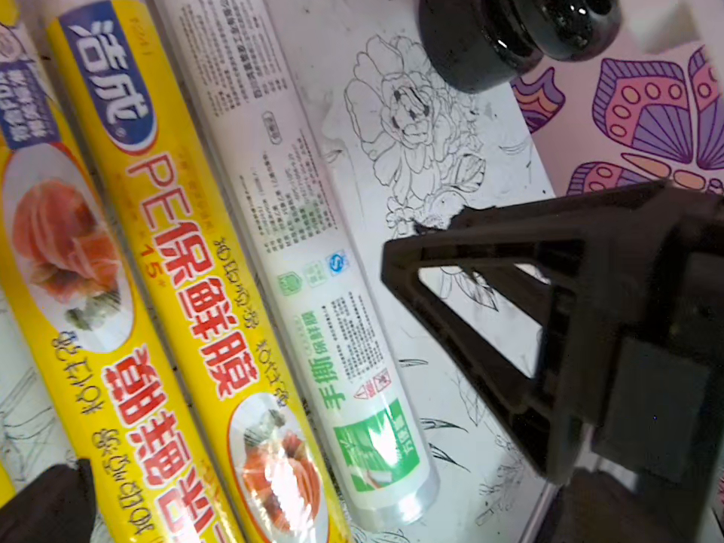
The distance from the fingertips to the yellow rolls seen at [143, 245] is 12.5cm.
